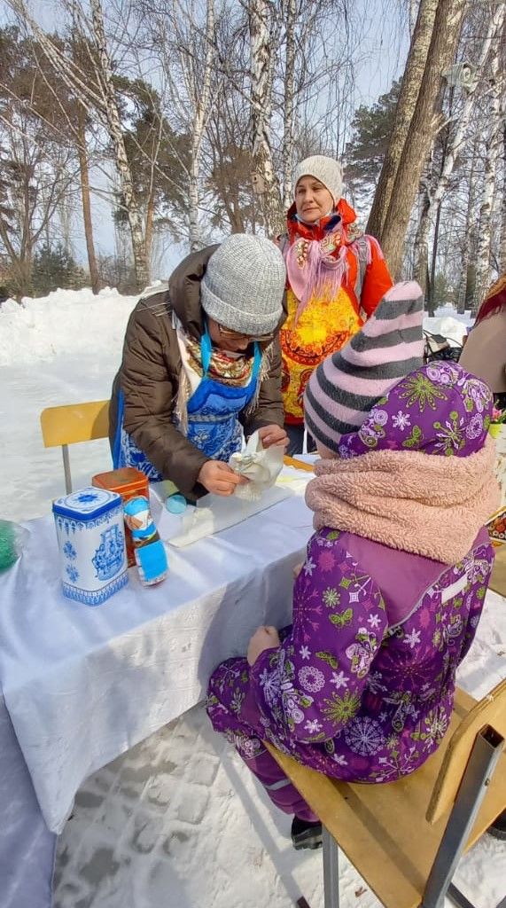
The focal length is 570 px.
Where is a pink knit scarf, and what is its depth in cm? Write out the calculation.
Location: (407, 499)
Edges: (306, 496), (498, 503)
Apparent span = √((498 − 306)² + (503 − 496)²) = 192 px
True span ≈ 28.2 cm
Distance = focal length × true span ÷ apparent span = 570 × 28.2 ÷ 192 = 83.7 cm
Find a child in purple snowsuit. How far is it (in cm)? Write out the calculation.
Location: (376, 569)
Edges: (303, 846), (416, 288)
Apparent span = √((416 − 303)² + (846 − 288)²) = 569 px
True span ≈ 86.2 cm
Distance = focal length × true span ÷ apparent span = 570 × 86.2 ÷ 569 = 86.4 cm
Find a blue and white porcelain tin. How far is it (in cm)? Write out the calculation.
Location: (90, 544)
Edges: (88, 488), (94, 605)
Apparent span = √((94 − 88)² + (605 − 488)²) = 117 px
True span ≈ 20.6 cm
Distance = focal length × true span ÷ apparent span = 570 × 20.6 ÷ 117 = 100.4 cm
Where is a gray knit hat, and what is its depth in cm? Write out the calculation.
Location: (245, 285)
Edges: (244, 333), (245, 233)
Apparent span = √((245 − 244)² + (333 − 233)²) = 100 px
True span ≈ 21.9 cm
Distance = focal length × true span ÷ apparent span = 570 × 21.9 ÷ 100 = 124.8 cm
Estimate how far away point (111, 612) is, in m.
1.038
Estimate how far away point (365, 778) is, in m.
1.024
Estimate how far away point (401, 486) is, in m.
0.824
